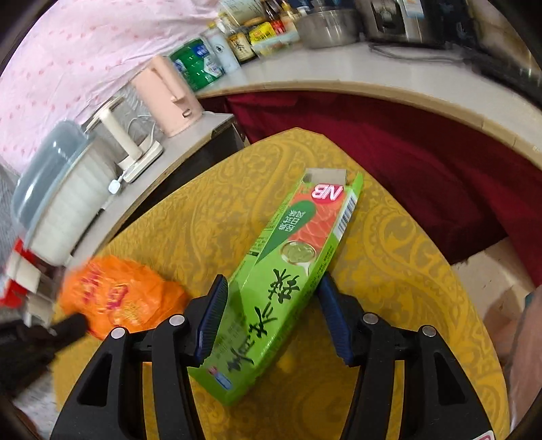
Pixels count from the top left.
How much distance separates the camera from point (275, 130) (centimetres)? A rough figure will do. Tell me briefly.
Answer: The range from the camera to point (275, 130) is 55 centimetres.
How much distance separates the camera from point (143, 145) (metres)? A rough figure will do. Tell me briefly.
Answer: The depth of point (143, 145) is 0.46 metres.
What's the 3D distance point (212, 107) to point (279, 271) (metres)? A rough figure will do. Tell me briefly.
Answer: The direct distance between point (212, 107) and point (279, 271) works out to 0.63 metres.
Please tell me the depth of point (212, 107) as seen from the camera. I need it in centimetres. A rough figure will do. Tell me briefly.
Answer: From the lens, point (212, 107) is about 56 centimetres away.
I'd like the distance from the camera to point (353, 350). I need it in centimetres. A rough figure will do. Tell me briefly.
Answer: The z-distance from the camera to point (353, 350) is 6 centimetres.
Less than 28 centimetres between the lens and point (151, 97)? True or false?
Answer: False.
